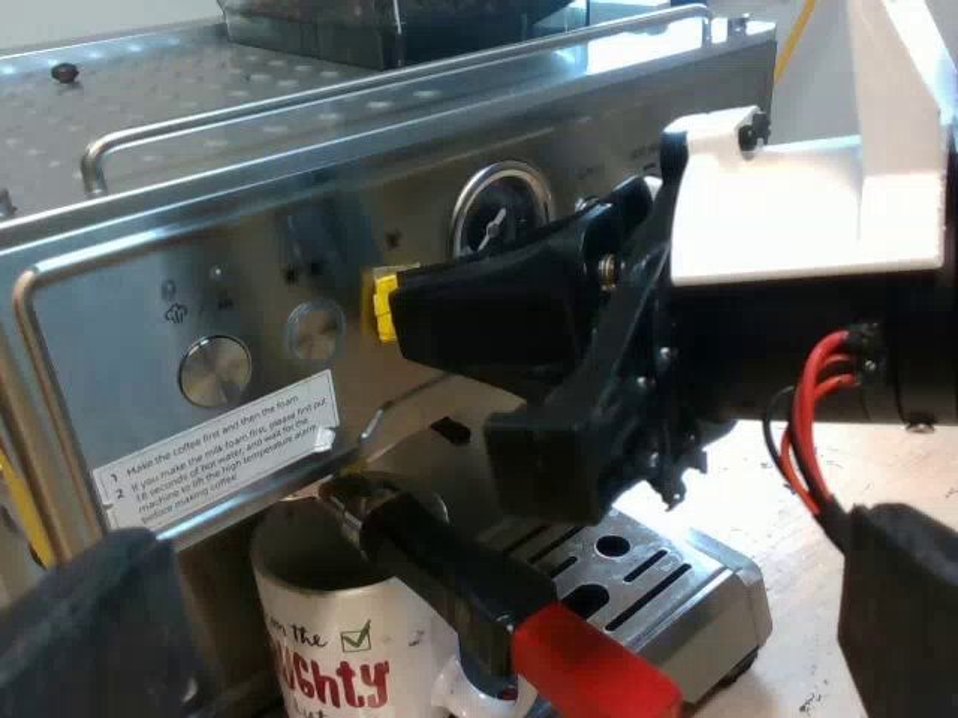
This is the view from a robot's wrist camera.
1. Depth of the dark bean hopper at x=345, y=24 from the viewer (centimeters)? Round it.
It's about 33 cm away.
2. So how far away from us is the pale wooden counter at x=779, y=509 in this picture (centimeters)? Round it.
Approximately 60 cm.
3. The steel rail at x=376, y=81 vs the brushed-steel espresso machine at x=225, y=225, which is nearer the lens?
Should be the brushed-steel espresso machine.
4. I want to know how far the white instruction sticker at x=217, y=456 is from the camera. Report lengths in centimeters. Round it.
Somewhere near 24 cm.
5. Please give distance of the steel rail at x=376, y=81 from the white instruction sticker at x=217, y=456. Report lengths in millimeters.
approx 118 mm
